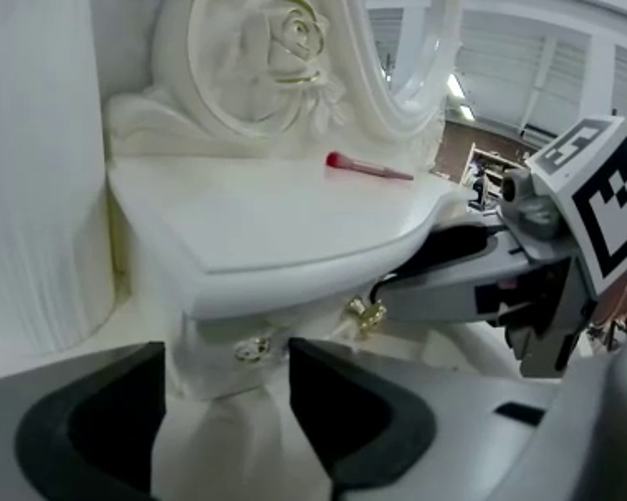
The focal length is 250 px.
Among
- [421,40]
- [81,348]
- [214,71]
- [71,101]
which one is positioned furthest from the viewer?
[421,40]

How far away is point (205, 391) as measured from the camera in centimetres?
9.9

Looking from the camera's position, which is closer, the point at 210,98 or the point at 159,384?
the point at 159,384

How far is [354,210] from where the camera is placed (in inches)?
5.12

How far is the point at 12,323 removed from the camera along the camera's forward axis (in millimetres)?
62

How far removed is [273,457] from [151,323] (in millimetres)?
92

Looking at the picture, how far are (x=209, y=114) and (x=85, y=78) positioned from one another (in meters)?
0.080

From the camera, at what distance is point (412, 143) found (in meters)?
0.460

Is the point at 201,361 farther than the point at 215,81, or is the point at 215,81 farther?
the point at 215,81

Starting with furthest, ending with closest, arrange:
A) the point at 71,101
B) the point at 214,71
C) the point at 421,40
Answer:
1. the point at 421,40
2. the point at 214,71
3. the point at 71,101

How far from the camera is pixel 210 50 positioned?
117mm

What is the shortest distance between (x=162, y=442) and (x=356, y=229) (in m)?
0.123

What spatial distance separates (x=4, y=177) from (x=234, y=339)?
0.114m

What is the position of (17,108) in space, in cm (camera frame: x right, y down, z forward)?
(-10.0, -5.1, 3.8)

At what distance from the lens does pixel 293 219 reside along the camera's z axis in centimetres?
9.8

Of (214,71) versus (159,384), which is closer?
(159,384)

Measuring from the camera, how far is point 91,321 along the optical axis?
0.325ft

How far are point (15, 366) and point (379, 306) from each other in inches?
8.72

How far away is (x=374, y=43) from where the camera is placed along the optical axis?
0.737 feet

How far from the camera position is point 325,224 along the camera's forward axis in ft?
0.333

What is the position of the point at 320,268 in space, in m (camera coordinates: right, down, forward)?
(0.002, 0.005, 0.073)

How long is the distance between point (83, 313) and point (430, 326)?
262 mm

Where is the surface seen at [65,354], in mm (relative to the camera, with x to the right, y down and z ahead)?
(-123, 61, 84)
